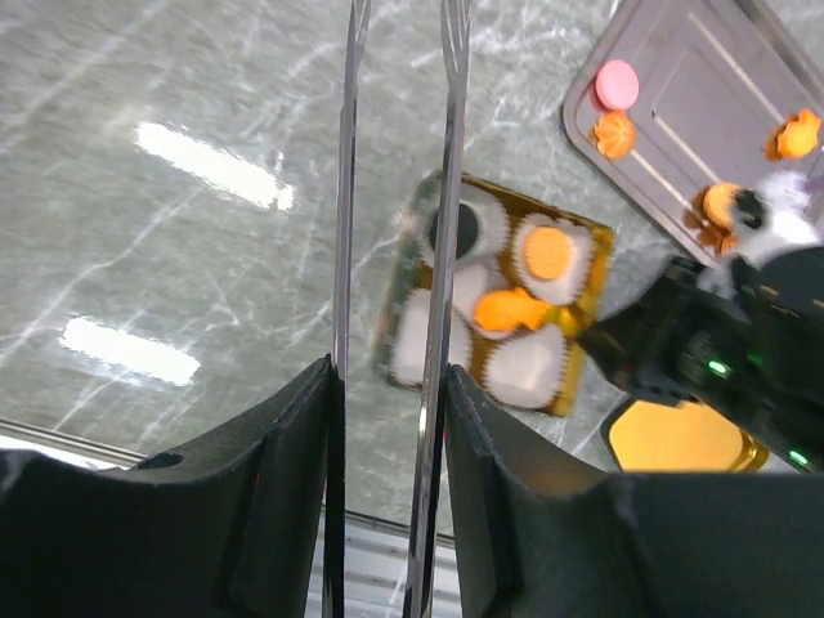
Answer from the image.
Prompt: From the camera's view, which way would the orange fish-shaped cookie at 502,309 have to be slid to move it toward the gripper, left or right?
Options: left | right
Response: left

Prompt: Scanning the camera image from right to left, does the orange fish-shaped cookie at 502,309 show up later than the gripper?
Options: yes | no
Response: no

